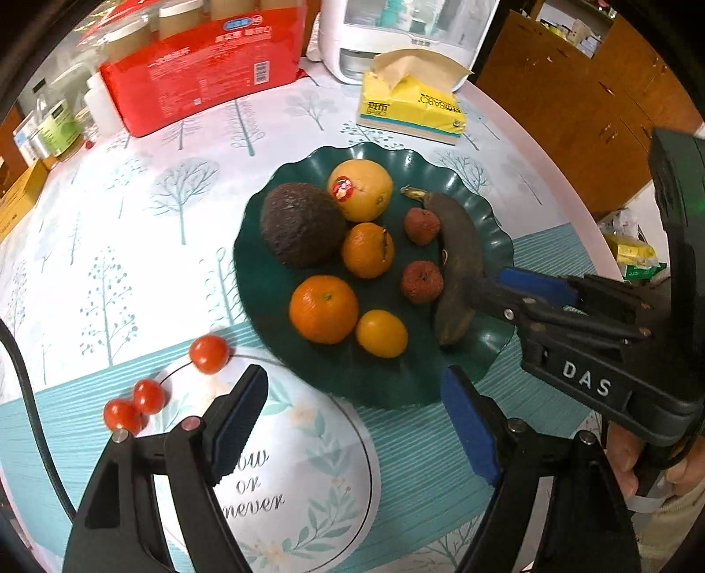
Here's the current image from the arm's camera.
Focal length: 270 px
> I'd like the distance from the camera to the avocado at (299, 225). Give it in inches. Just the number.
6.5
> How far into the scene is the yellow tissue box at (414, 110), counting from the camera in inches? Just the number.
10.0
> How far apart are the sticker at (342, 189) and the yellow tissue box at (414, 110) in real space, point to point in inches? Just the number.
6.8
